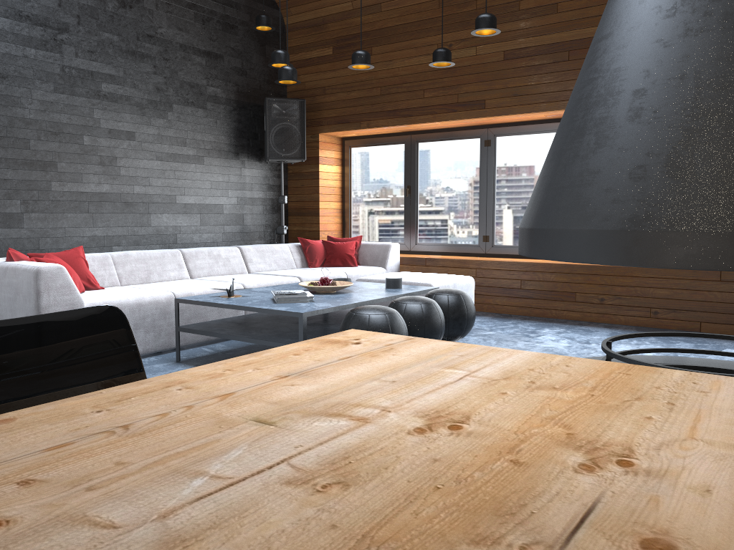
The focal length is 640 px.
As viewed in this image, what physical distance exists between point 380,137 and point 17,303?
4744 millimetres

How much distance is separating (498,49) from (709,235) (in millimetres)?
5243

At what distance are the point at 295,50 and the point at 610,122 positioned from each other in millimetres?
6586

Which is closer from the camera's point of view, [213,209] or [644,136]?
[644,136]

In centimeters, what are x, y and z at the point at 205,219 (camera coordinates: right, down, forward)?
(-174, -58, 685)

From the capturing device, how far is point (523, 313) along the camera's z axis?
6.25m

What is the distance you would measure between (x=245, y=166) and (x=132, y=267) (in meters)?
2.59

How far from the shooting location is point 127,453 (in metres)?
0.66

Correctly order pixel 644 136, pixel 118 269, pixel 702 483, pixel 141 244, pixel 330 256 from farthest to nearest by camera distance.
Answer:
pixel 330 256 > pixel 141 244 > pixel 118 269 > pixel 644 136 > pixel 702 483

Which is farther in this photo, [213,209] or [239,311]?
[213,209]

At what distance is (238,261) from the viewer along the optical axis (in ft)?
19.6

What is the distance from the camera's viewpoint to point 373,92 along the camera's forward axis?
7.07 metres

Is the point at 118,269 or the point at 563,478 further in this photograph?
the point at 118,269

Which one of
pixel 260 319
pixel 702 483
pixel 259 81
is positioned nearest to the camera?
pixel 702 483

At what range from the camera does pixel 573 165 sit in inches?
69.2

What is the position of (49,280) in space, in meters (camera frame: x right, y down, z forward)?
(-1.89, 0.04, 3.77)

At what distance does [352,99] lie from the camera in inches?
285

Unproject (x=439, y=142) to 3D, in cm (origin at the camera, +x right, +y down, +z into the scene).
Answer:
(81, -148, 718)

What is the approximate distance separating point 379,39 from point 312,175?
5.72ft

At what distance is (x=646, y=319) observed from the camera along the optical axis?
5608 millimetres

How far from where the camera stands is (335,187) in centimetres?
788

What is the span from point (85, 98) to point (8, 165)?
3.09ft

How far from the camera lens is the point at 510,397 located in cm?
88
